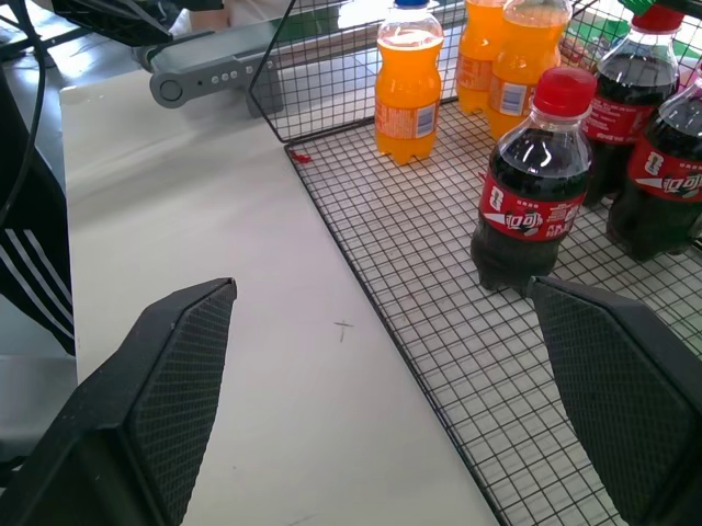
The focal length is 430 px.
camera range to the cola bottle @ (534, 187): 25 centimeters
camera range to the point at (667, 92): 30 centimeters
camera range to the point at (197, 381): 8 centimeters
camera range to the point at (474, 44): 44 centimeters
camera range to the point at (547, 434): 26 centimeters
